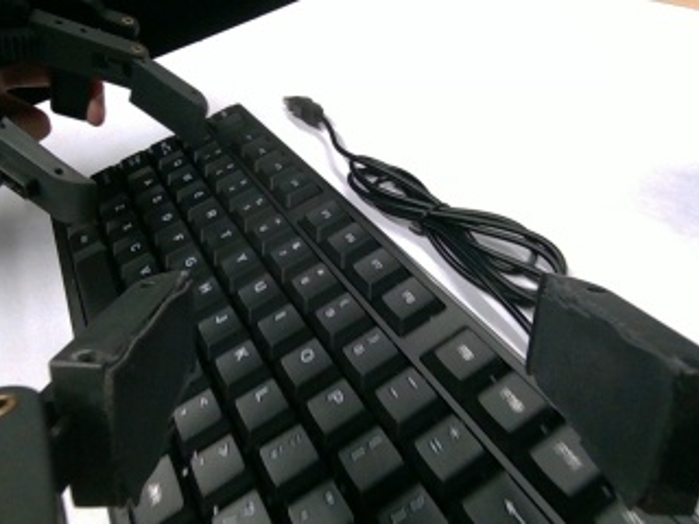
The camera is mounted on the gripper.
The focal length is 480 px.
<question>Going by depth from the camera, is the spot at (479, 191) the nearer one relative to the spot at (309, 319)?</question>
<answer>No.</answer>
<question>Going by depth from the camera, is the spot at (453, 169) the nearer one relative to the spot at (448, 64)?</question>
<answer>Yes.</answer>
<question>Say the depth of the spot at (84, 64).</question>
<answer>21.2 centimetres.</answer>
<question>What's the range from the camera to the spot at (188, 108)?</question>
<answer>21.8 centimetres.</answer>
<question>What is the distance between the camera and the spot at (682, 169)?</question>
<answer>21.6 centimetres.</answer>
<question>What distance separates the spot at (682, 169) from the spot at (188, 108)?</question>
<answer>22.2 centimetres.</answer>
